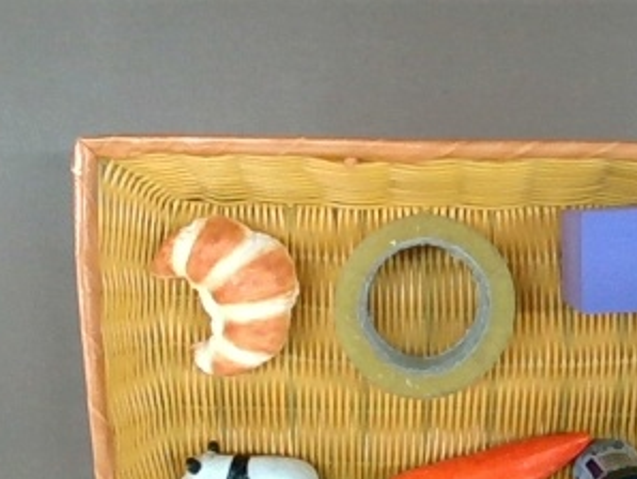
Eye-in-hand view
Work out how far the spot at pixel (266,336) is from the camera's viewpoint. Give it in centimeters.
51.7
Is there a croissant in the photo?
Yes, there is a croissant in view.
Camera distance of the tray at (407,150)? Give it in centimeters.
48.9
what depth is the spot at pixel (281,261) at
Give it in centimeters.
52.0
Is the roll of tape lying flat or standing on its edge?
The roll of tape is lying flat.
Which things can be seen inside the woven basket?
A croissant, a roll of tape, a purple-blue block, a toy panda, a pointed orange-red object and part of a grey and dark object.
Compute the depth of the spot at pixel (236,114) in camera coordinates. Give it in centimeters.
56.4
